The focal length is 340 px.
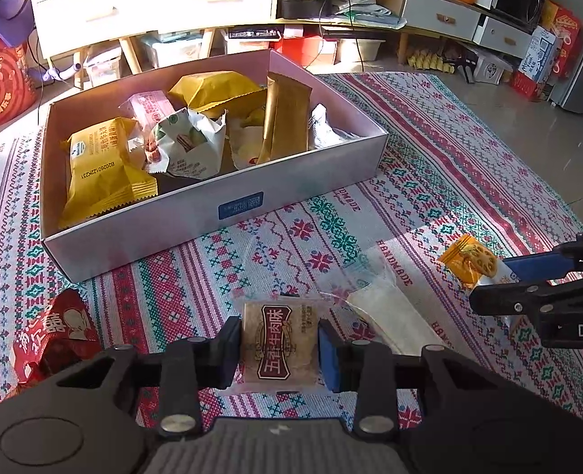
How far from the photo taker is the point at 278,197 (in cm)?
23.3

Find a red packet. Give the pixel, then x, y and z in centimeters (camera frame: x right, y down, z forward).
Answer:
[58,337], at (-11.8, 5.0, 13.6)

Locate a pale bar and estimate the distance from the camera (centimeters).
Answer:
(397, 314), 17.5 centimeters

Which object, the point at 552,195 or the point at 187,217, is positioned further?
the point at 552,195

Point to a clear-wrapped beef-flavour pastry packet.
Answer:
(280,341)

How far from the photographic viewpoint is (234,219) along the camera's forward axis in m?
0.227

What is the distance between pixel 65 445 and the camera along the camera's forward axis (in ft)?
0.140

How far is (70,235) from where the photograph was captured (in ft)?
0.524

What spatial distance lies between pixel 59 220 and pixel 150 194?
6.7 cm

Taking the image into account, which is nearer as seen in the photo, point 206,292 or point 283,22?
point 206,292

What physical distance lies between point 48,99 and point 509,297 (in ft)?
4.429

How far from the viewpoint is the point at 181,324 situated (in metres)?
0.185

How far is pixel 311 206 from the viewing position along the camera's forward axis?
25.1 centimetres

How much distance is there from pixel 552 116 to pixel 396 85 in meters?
1.926

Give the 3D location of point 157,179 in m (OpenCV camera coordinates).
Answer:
(-0.090, -0.039, 0.213)

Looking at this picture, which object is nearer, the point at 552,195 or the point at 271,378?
the point at 271,378

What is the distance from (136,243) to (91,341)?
6.7cm

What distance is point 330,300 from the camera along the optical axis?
0.660 feet

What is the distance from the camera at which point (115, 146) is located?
206 millimetres

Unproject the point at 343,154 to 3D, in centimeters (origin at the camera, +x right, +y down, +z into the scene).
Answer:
(3.8, -5.9, 23.7)

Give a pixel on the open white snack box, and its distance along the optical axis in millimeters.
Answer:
(216, 215), 215 millimeters
